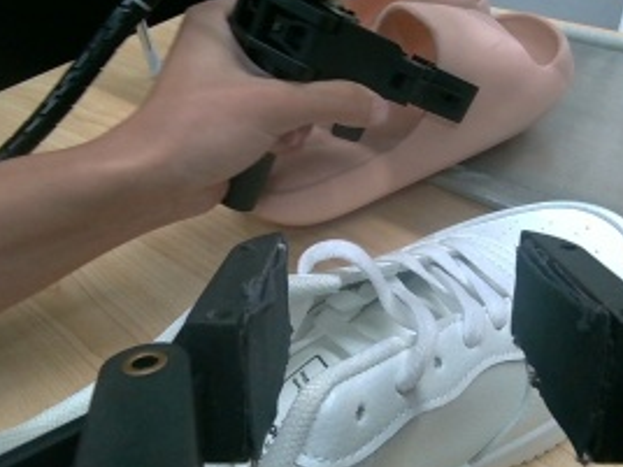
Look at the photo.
- The spot at (607, 8) closer than 200 cm to the lens?
Options: Yes | No
- Yes
- The spot at (524, 454) closer than 46 cm to the lens?
Options: No | Yes
- Yes
- The spot at (175, 147) closer than 50 cm to the lens?
Options: Yes | No
- Yes
- The spot at (91, 300) closer than 16 cm to the lens?
Options: Yes | No
- No
- The spot at (275, 303) closer than 17 cm to the lens?
Options: Yes | No
- Yes
